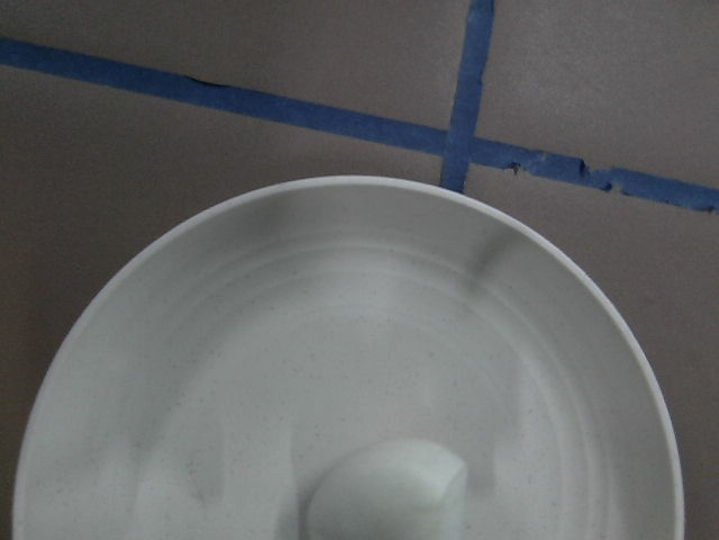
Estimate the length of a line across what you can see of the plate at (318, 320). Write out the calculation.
True size ≈ 18.2 cm
Opposite edges: (55, 358), (644, 358)
Apparent size = 644 − 55 = 589 px
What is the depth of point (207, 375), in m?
0.18
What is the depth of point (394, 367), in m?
0.18
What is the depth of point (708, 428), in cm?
19.0
